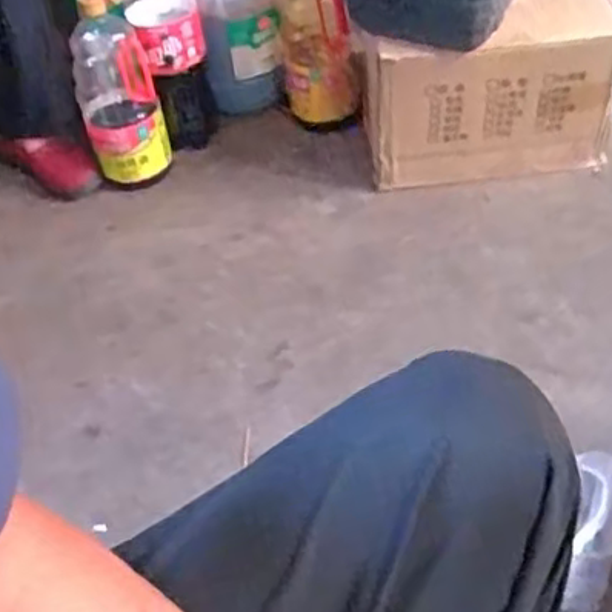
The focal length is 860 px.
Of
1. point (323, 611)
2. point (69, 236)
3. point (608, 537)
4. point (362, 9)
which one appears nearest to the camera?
point (323, 611)

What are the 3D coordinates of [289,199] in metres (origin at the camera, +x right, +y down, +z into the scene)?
(-0.024, -0.164, 1.318)

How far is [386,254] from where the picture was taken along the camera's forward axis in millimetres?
1132

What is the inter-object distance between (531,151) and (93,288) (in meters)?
0.652

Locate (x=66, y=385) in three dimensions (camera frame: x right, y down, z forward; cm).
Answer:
(-30.1, 10.0, 109.3)

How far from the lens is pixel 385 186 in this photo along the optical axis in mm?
1216

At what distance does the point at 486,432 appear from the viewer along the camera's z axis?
1.282 ft

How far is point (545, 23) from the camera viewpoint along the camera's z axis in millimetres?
1067

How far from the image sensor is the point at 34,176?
4.221ft

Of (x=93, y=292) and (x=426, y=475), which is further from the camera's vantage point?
(x=93, y=292)

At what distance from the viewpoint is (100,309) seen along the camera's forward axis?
1194 millimetres

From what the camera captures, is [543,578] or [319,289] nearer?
[543,578]

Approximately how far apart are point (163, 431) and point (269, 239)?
0.326 m

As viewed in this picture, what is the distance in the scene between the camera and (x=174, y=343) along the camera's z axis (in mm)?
1099

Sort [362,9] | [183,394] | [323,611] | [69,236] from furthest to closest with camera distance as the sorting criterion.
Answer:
1. [69,236]
2. [362,9]
3. [183,394]
4. [323,611]

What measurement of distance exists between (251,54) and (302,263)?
364mm

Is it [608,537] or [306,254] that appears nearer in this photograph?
[608,537]

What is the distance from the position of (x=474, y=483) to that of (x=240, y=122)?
43.10 inches

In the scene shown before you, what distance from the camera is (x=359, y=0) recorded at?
115.2cm

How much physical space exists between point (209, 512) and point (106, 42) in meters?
0.903

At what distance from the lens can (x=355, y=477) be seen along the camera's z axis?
0.386 meters

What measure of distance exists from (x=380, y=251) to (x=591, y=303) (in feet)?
1.068

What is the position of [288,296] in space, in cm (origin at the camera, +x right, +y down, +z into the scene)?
(-2.2, -1.3, 111.8)
